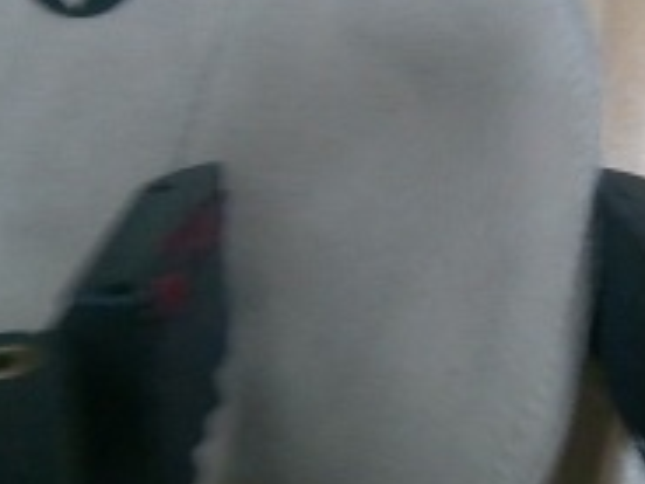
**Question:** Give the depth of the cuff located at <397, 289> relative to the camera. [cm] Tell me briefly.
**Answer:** It's about 9.4 cm away.

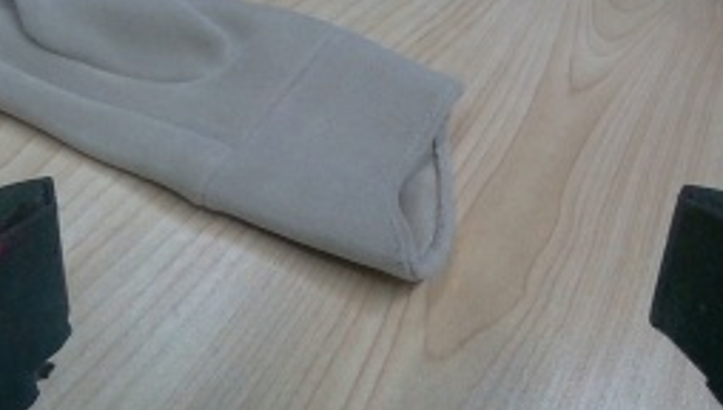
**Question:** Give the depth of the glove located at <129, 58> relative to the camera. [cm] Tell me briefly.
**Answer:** It's about 18.6 cm away.

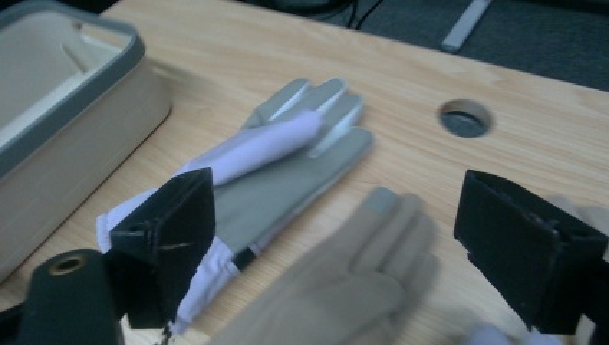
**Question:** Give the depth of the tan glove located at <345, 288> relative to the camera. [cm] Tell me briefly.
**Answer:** It's about 22.5 cm away.

